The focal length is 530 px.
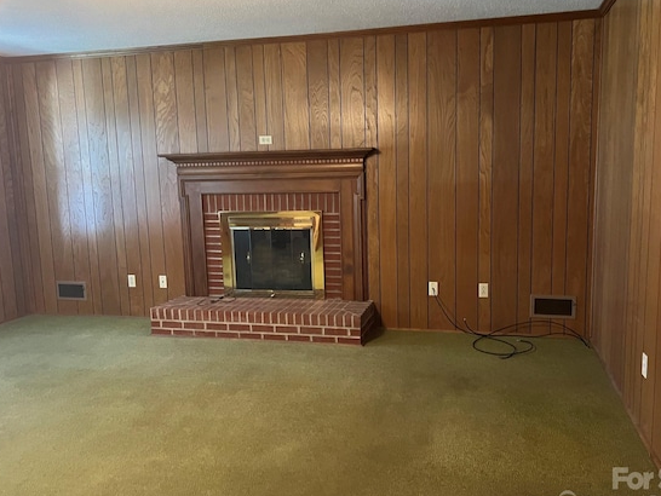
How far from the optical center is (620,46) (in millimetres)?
3067

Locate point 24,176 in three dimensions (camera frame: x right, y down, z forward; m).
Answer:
(-2.86, -0.68, 5.04)

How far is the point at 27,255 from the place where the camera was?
203 inches

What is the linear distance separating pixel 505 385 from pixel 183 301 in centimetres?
273

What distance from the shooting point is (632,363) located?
8.67 ft

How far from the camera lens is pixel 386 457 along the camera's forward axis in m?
2.34

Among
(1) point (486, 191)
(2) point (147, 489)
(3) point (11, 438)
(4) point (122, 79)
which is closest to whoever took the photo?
(2) point (147, 489)

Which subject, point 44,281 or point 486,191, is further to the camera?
point 44,281

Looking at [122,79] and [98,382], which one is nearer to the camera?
[98,382]

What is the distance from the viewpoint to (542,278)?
12.9ft

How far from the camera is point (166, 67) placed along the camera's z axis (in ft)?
15.0

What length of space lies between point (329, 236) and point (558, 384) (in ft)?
6.87

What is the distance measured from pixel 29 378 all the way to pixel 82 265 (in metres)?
1.72

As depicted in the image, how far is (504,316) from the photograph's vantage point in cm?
406

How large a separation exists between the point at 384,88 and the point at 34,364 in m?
3.25

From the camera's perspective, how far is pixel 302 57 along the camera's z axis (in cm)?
426

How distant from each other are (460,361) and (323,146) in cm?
200

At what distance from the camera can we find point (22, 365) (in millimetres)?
3749

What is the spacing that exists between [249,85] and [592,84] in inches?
104

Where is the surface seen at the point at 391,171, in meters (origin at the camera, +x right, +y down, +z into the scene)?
(0.49, -0.61, 4.16)

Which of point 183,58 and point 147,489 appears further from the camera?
point 183,58

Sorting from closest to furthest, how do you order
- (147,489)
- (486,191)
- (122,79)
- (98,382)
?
1. (147,489)
2. (98,382)
3. (486,191)
4. (122,79)

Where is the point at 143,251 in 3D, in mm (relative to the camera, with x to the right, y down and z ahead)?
(-1702, 28, 4860)
